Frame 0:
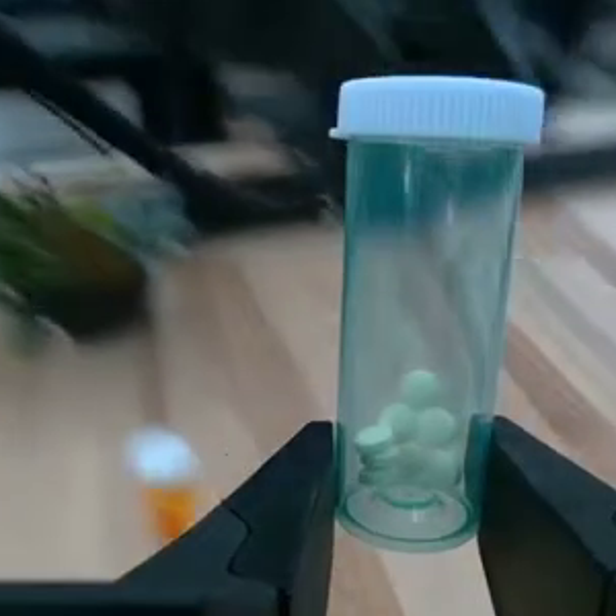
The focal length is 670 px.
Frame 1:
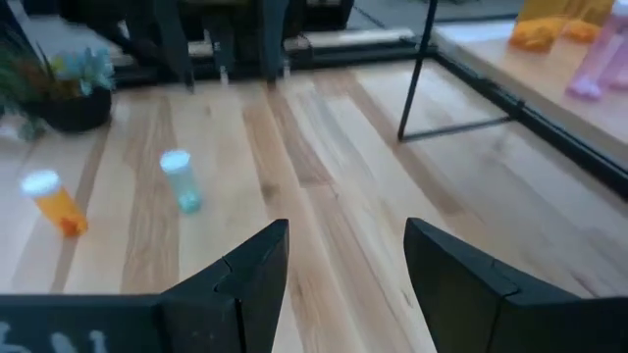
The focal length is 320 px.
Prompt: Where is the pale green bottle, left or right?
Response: left

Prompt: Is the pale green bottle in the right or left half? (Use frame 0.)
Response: right

